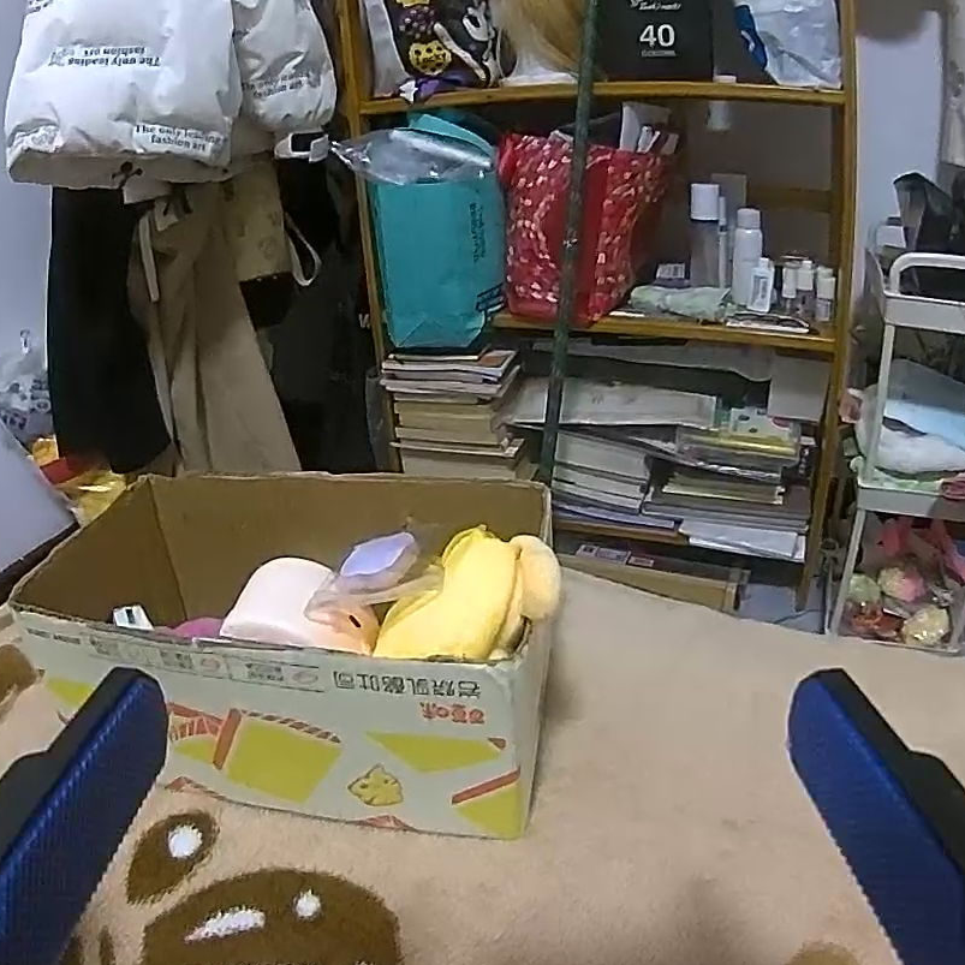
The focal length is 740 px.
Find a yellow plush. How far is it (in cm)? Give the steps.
Position in the image: (498, 583)
Opposite edges: (431, 657), (536, 537)
Apparent size = √((536 - 431)² + (657 - 537)²) = 159 px
Physical size ≈ 6.3 cm
Distance from the camera = focal length × physical size / apparent size = 740 × 6.3 / 159 = 29.3 cm
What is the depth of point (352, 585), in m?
0.305
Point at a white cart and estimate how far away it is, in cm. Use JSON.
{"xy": [905, 311], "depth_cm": 69.3}
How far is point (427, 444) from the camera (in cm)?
116.4
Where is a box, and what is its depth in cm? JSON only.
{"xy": [398, 745], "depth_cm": 28.5}
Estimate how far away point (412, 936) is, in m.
0.263
